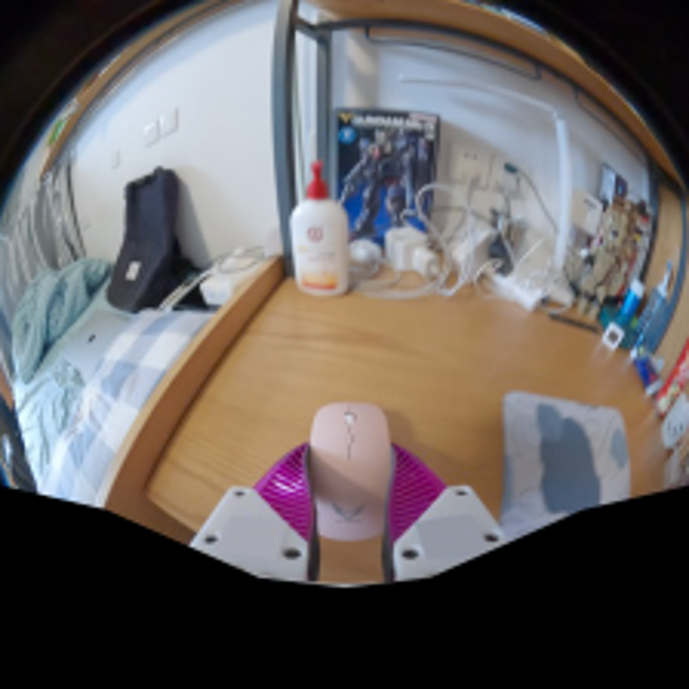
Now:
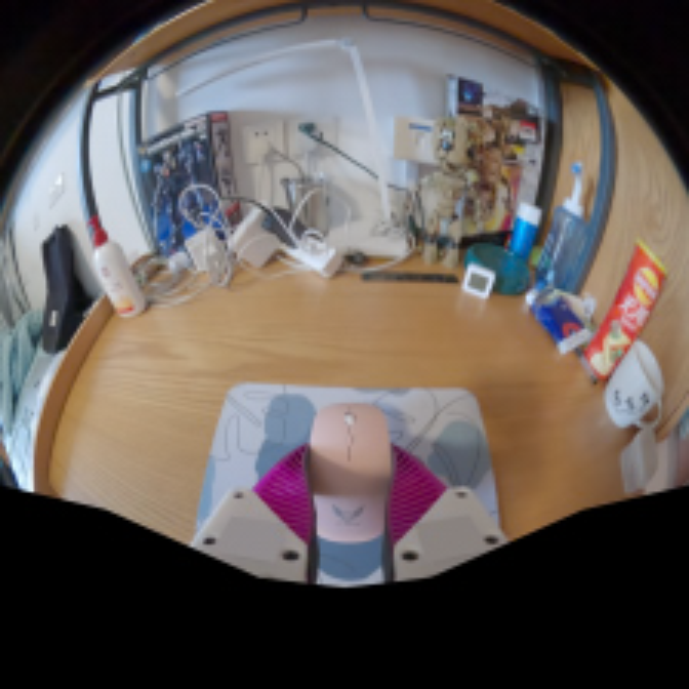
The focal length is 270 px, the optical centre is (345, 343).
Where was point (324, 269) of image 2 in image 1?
[532, 304]
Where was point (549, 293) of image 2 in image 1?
[642, 351]
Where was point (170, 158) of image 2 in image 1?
[385, 141]
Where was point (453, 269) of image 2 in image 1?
[594, 321]
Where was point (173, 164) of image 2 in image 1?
[388, 149]
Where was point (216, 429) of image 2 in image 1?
[503, 430]
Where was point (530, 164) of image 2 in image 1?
[642, 249]
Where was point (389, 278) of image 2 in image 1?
[562, 320]
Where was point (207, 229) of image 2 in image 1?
[409, 228]
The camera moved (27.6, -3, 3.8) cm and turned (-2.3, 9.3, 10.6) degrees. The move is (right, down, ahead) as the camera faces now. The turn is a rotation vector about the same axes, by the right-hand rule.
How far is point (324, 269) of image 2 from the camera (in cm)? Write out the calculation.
Same point in image 1: (532, 304)
Lens distortion: too large to triangulate
Depth: about 38.7 cm
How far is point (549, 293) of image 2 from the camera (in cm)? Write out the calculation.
Same point in image 1: (642, 351)
Lens distortion: too large to triangulate
Depth: about 34.5 cm
